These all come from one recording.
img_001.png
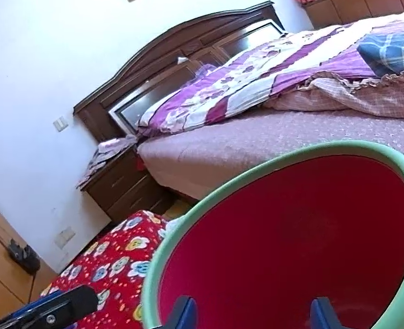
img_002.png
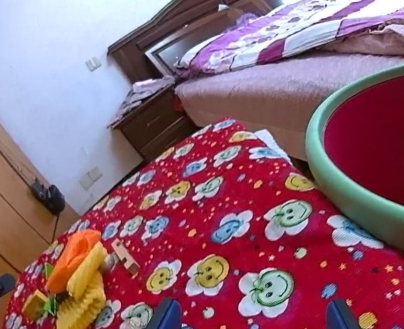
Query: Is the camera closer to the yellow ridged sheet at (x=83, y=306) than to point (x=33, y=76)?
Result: Yes.
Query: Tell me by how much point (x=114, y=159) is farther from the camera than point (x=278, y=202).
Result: 1886 mm.
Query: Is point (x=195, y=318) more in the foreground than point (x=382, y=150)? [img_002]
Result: Yes.
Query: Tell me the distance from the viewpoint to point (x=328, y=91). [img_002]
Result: 681 mm.
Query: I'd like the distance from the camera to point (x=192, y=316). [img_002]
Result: 178 mm.
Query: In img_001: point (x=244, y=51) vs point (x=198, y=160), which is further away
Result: Point (x=244, y=51).
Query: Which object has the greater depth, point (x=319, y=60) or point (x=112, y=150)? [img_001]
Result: Point (x=112, y=150).
